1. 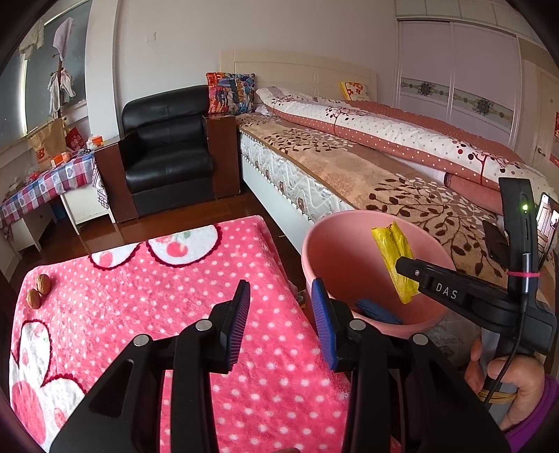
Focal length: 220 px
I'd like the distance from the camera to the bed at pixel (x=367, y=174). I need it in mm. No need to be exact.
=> 522
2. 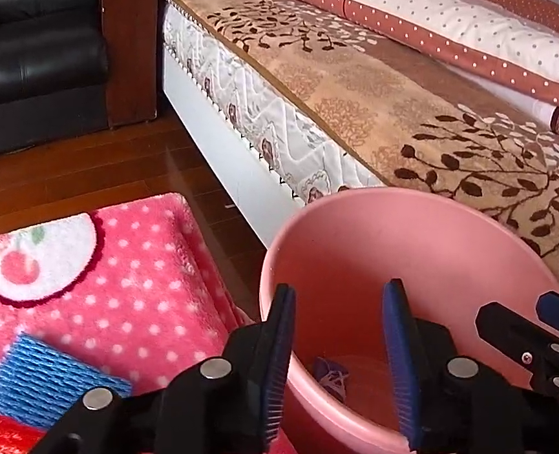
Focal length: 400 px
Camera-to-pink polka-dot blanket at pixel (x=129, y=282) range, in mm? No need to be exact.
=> 263
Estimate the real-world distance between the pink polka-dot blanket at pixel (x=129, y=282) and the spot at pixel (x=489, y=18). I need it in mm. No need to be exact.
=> 627
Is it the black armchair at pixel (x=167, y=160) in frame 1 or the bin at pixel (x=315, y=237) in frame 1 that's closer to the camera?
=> bin
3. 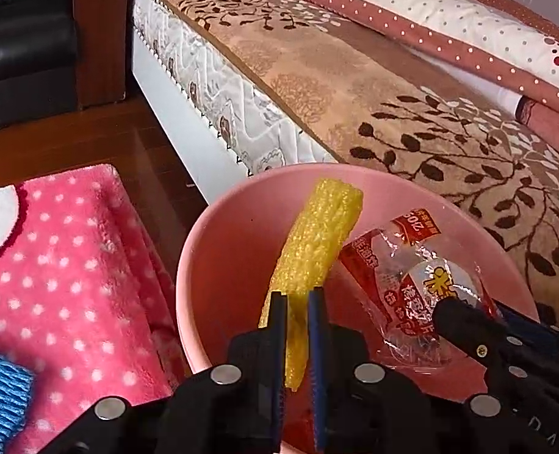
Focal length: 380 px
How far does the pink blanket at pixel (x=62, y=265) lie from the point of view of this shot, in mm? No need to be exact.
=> 203
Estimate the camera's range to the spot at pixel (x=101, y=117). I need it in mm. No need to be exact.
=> 1142
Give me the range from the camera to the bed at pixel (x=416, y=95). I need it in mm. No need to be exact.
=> 439
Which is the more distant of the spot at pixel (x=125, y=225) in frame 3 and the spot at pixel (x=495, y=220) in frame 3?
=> spot at pixel (x=495, y=220) in frame 3
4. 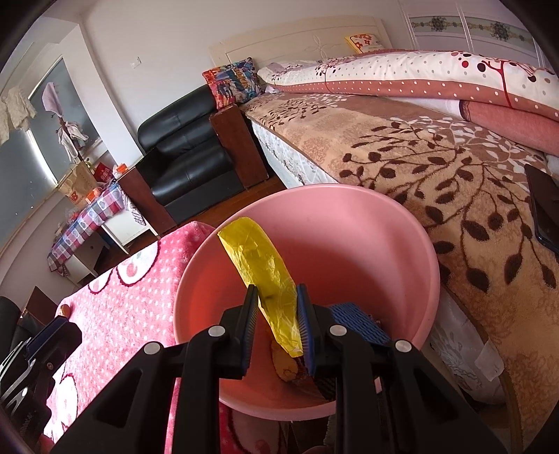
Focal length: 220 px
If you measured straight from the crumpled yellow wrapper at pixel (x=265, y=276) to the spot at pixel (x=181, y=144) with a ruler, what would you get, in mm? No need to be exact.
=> 1674
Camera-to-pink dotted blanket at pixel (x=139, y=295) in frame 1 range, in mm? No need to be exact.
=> 231
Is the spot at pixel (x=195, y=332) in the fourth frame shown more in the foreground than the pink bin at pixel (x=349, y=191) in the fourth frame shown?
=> Yes.
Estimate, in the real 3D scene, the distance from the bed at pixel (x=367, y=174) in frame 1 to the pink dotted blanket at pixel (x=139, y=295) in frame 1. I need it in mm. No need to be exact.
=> 556
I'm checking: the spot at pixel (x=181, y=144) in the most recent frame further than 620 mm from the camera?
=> Yes.
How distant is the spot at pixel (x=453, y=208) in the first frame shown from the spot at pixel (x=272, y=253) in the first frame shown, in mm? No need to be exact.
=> 419
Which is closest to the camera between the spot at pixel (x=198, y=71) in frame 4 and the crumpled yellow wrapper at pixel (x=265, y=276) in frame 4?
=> crumpled yellow wrapper at pixel (x=265, y=276) in frame 4
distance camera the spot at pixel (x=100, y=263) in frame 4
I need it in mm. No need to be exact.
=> 1587
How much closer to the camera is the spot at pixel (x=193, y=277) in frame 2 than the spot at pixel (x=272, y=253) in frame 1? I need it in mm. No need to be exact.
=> 44
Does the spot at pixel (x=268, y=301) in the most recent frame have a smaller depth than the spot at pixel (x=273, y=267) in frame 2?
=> Yes.
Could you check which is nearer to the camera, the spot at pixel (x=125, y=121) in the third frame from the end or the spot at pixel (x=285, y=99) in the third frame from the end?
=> spot at pixel (x=285, y=99) in the third frame from the end
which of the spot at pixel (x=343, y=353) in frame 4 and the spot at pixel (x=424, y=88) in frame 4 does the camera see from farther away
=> spot at pixel (x=424, y=88) in frame 4
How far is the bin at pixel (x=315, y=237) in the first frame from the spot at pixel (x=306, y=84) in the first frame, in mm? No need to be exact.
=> 1974
